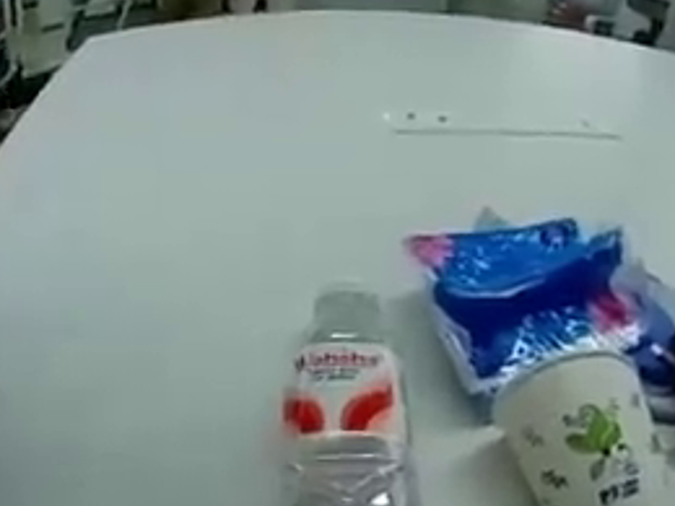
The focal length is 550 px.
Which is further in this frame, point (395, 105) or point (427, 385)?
point (395, 105)

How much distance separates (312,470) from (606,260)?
0.21 meters

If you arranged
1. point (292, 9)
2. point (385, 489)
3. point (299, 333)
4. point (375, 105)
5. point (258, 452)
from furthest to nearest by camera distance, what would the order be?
point (292, 9), point (375, 105), point (299, 333), point (258, 452), point (385, 489)

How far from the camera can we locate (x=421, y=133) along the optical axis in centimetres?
54.4

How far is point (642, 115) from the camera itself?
684 millimetres

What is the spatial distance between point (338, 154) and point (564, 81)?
45.1 cm

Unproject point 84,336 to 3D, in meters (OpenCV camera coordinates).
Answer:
(-0.162, 0.041, 0.316)

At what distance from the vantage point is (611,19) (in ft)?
8.39

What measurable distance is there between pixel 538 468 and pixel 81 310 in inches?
11.53

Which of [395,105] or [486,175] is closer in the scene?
[486,175]

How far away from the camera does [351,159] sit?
0.49m

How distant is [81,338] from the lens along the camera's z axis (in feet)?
1.03

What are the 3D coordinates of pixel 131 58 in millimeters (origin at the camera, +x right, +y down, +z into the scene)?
(-343, -314, 792)

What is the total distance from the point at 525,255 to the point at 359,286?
0.348 feet

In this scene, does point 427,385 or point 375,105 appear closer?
point 427,385

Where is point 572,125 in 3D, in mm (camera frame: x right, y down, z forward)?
(267, -162, 604)

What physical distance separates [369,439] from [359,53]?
68.1 centimetres

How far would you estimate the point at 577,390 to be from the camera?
0.668 feet

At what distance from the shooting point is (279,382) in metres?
0.29

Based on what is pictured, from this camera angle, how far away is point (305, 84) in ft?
2.15

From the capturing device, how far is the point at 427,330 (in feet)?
1.04

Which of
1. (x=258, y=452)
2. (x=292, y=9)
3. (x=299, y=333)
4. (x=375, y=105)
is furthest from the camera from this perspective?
(x=292, y=9)

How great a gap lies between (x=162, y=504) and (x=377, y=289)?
18.5 centimetres
